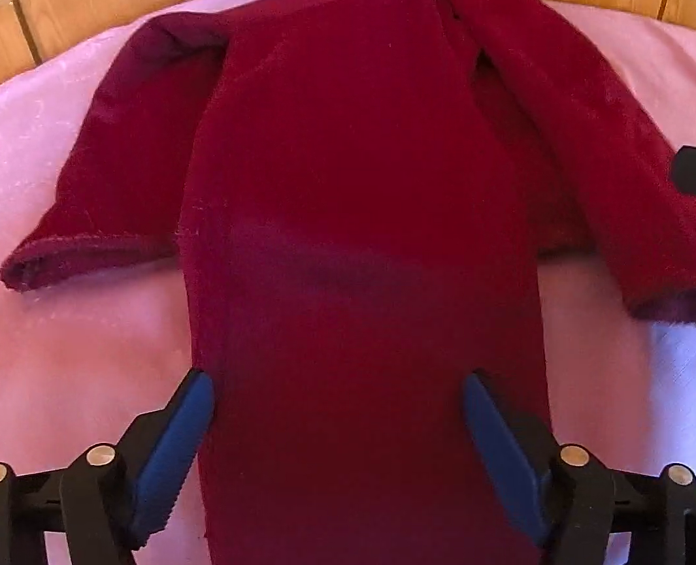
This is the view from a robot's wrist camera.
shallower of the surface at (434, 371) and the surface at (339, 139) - the surface at (434, 371)
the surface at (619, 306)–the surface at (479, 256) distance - 8 centimeters
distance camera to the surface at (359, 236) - 14 centimeters
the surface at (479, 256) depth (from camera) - 14 centimeters
